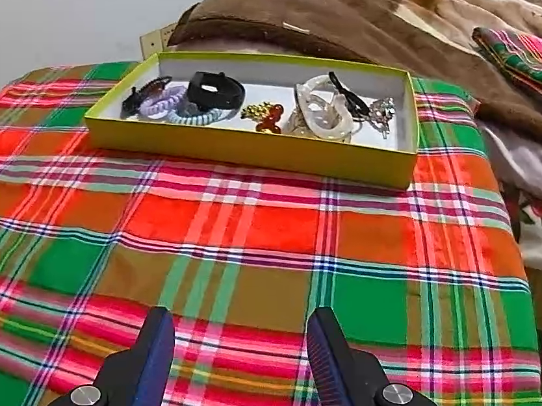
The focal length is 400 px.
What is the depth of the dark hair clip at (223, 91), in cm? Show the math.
Actual size ≈ 5.3 cm
Edges: (187, 90), (244, 93)
Size in pixels = √((244 − 187)² + (93 − 90)²) = 57 px
Depth = focal length × actual size ÷ size in pixels = 400 × 5.3 ÷ 57 = 37.2 cm
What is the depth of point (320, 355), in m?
0.104
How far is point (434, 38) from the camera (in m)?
0.581
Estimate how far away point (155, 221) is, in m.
0.273
